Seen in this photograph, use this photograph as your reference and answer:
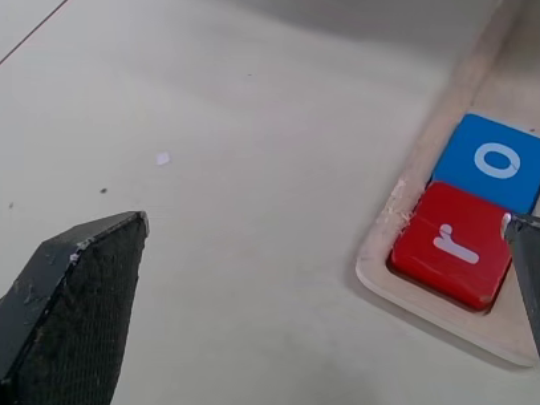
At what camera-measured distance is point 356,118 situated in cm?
19.2

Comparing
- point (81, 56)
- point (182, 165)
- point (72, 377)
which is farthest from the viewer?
point (81, 56)

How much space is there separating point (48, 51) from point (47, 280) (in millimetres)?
191

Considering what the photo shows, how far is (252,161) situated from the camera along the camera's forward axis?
0.188 meters

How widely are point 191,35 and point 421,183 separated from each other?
119mm

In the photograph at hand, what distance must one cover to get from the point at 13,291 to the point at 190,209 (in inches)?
4.46

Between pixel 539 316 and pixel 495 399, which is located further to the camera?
pixel 495 399

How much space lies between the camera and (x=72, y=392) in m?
0.069

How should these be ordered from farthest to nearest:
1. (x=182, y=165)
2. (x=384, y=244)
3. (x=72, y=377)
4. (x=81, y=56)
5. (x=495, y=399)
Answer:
(x=81, y=56), (x=182, y=165), (x=384, y=244), (x=495, y=399), (x=72, y=377)

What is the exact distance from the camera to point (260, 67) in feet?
0.689

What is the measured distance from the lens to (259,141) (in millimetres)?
192

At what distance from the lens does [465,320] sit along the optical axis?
149mm

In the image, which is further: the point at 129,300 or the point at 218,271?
the point at 218,271

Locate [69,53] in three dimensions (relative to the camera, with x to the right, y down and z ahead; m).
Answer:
(-0.087, -0.065, 0.227)

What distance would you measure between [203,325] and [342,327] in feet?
0.138

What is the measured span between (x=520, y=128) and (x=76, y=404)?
0.546ft

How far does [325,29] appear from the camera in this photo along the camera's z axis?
21.6 centimetres

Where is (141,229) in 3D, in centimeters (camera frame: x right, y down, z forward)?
(-2.5, 0.5, 10.1)

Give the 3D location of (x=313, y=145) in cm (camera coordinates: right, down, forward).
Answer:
(1.6, -2.1, 18.9)

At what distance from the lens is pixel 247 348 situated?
6.11 inches

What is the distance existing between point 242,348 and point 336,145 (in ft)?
0.257

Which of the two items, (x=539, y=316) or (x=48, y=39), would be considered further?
(x=48, y=39)

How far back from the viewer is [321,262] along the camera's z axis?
166 mm
